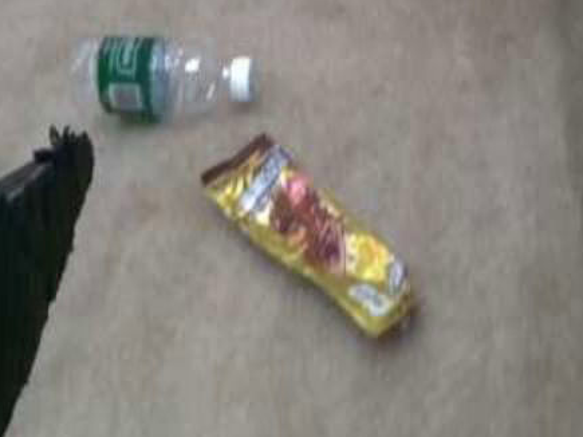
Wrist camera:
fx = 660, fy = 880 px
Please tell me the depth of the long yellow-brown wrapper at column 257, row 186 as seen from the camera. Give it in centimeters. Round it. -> 55
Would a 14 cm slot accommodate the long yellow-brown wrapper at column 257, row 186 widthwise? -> Yes.
